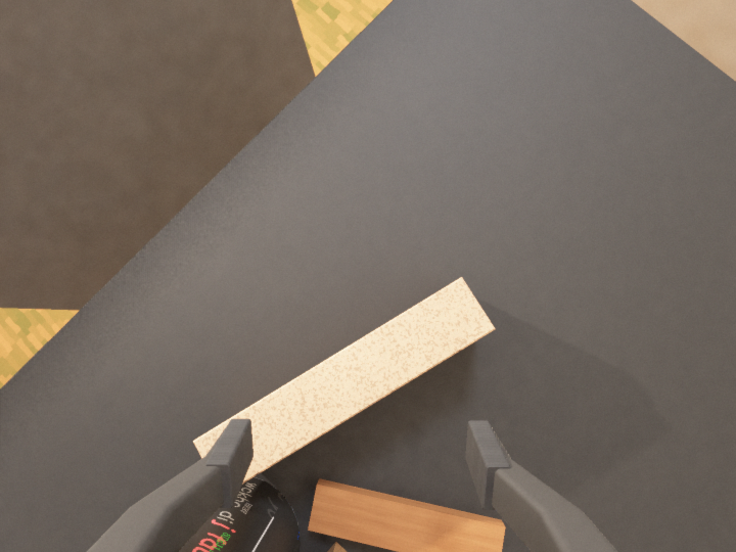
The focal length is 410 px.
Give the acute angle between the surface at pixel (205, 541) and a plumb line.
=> About 0°.
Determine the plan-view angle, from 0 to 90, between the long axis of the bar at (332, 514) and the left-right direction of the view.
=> About 11°.
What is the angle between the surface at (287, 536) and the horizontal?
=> About 90°.
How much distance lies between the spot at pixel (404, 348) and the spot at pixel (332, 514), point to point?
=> About 113 millimeters.
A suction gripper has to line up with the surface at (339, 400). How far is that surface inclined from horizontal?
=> About 0°.
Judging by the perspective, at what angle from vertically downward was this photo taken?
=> About 7°.
